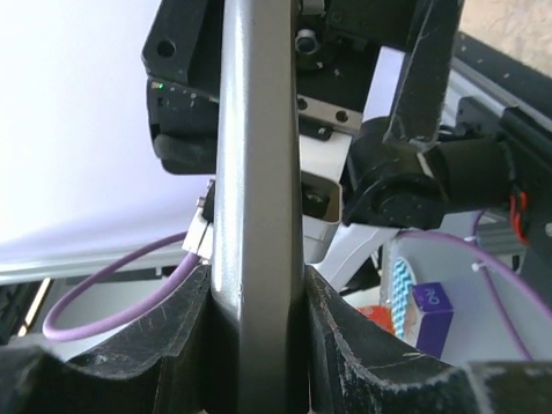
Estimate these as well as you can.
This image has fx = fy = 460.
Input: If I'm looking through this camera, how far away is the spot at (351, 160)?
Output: about 383 mm
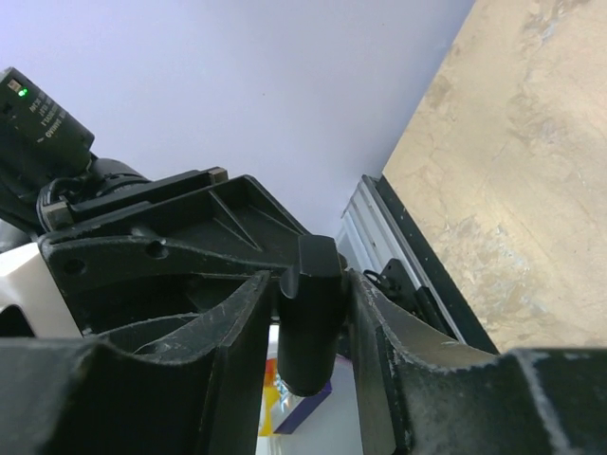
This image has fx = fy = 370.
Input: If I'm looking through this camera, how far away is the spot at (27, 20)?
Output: about 436 mm
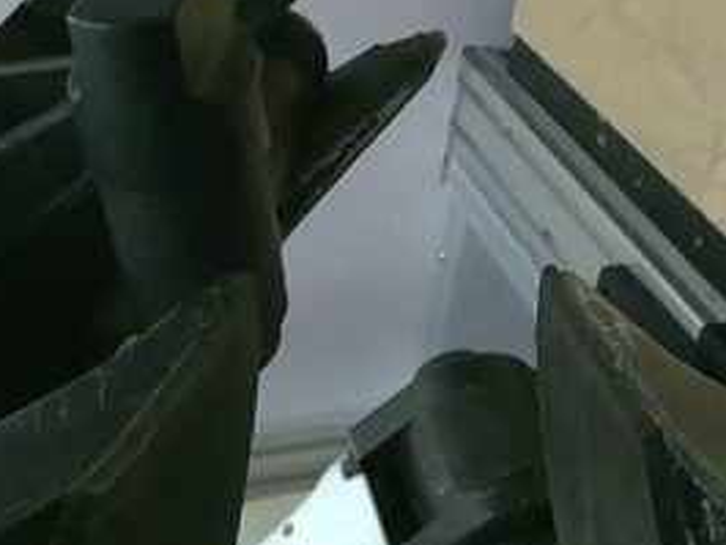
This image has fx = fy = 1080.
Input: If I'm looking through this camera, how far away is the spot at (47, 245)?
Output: about 179 mm
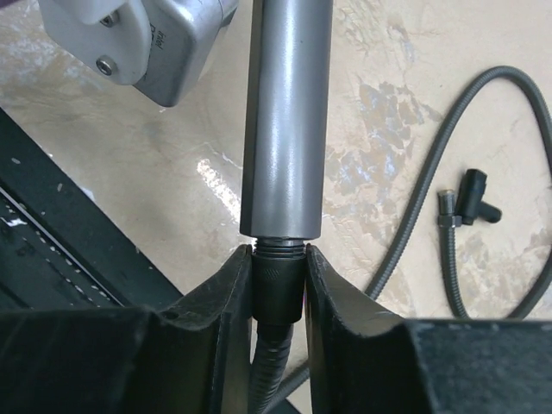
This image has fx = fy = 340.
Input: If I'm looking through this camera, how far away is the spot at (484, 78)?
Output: about 401 mm
